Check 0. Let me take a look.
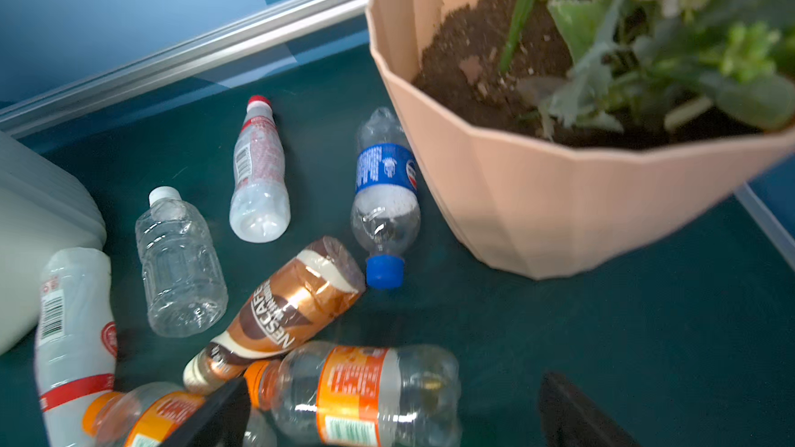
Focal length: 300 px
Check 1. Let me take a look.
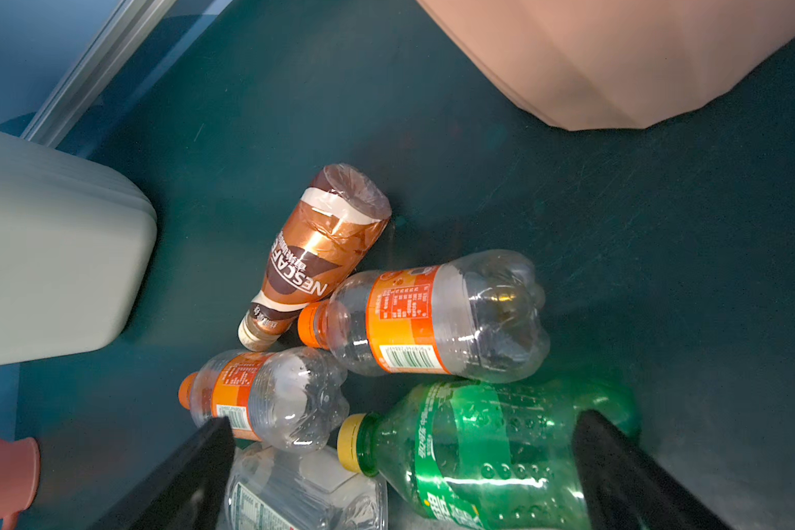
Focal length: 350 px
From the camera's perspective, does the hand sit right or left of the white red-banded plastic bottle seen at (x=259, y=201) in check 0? right
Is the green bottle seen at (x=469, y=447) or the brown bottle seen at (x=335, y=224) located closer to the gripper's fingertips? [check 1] green bottle
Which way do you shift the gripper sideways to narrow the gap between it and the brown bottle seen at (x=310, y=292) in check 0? left
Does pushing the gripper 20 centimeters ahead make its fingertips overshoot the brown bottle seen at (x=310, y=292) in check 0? yes
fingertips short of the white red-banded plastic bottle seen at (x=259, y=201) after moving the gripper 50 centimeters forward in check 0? no
